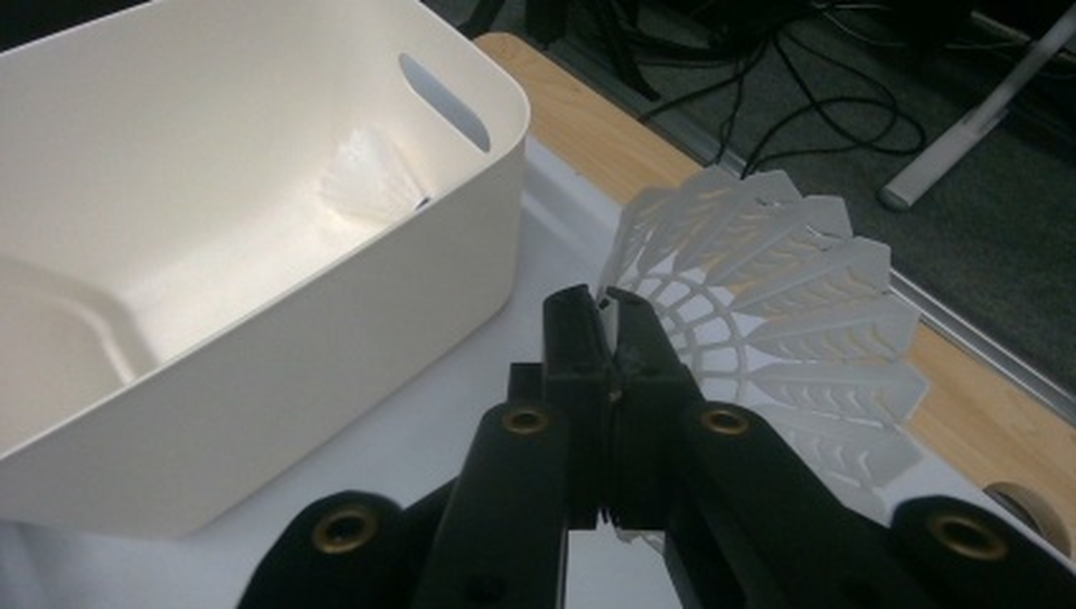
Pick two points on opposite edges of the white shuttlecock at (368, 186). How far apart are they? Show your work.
True size ≈ 5.2 cm
Endpoints: (343, 212), (399, 156)
Size in pixels = √((399 − 343)² + (212 − 156)²) = 79 px
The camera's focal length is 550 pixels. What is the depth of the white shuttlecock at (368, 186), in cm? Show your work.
Distance = focal length × true size / size in pixels = 550 × 5.2 / 79 = 36.2 cm
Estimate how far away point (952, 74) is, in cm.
149.4
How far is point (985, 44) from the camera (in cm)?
153.2
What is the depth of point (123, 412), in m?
0.170
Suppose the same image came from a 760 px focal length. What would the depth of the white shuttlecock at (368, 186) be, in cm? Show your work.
Distance = focal length × true size / size in pixels = 760 × 5.2 / 79 = 50.0 cm
